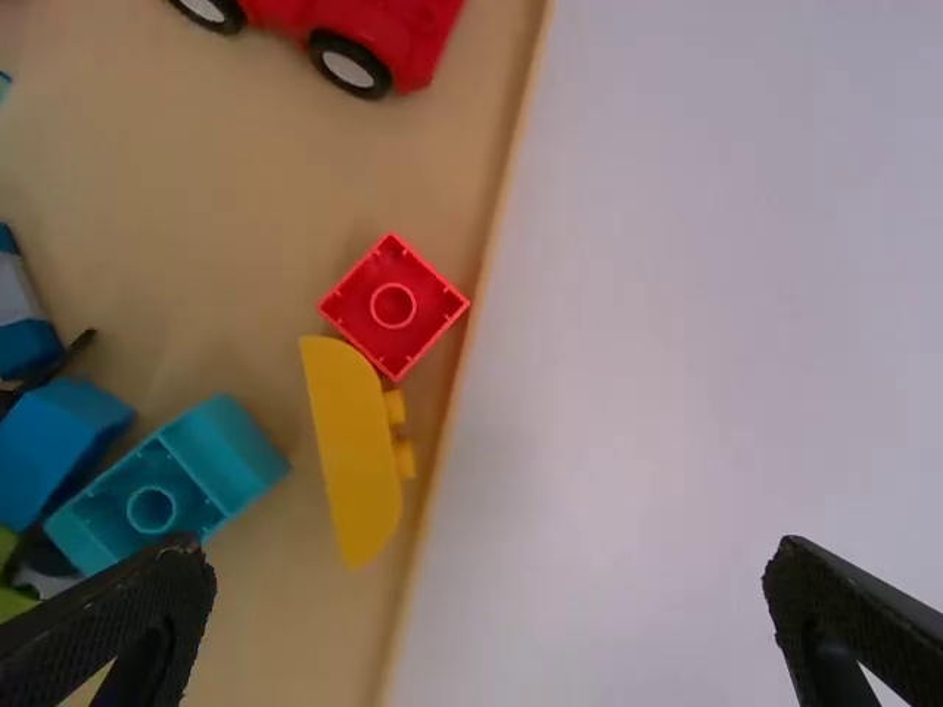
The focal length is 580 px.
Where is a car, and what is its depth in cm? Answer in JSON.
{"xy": [372, 47], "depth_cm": 16.6}
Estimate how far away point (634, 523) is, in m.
0.199
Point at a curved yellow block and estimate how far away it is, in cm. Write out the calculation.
Position in the image: (364, 463)
Endpoints: (346, 344), (383, 545)
Span in pixels = sqrt((383 - 346)^2 + (545 - 344)^2) = 204 px
True span: about 5.6 cm
Distance = focal length * true span / span in pixels = 580 * 5.6 / 204 = 15.9 cm
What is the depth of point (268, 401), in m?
0.184
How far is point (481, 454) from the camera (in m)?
0.193
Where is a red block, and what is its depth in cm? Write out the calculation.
Position in the image: (391, 305)
Endpoints: (354, 268), (432, 342)
Span in pixels = sqrt((432 - 354)^2 + (342 - 268)^2) = 108 px
True span: about 3.2 cm
Distance = focal length * true span / span in pixels = 580 * 3.2 / 108 = 17.2 cm
